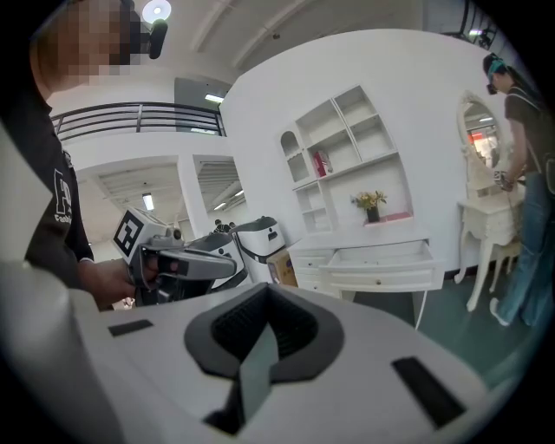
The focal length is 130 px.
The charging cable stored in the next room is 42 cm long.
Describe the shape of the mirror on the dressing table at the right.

The mirror is oval.

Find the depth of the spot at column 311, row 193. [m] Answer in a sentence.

The spot at column 311, row 193 lies at roughly 1.47 m from the camera.

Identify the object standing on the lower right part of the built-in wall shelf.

It is a dark vase holding flowers with green leaves.

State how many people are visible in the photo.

Two people.

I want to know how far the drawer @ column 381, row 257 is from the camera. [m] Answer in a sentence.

The range from the camera to the drawer @ column 381, row 257 is 0.67 m.

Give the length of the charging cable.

42 cm.

